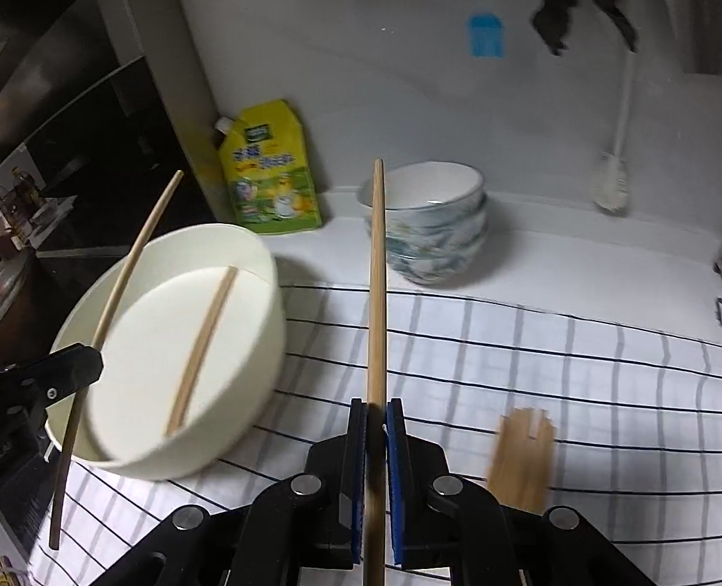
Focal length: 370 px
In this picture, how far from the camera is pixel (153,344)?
362 mm.
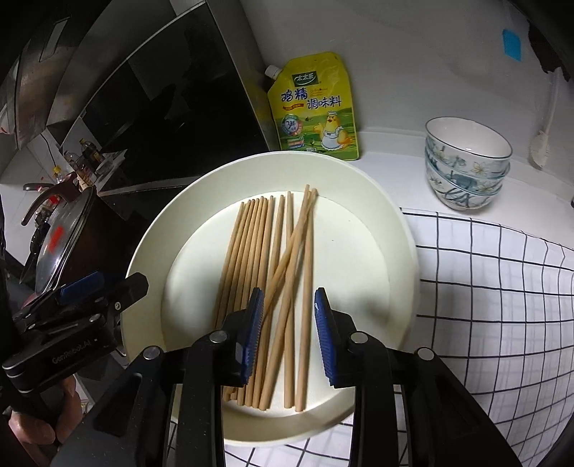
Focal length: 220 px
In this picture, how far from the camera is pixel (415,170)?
281 mm.
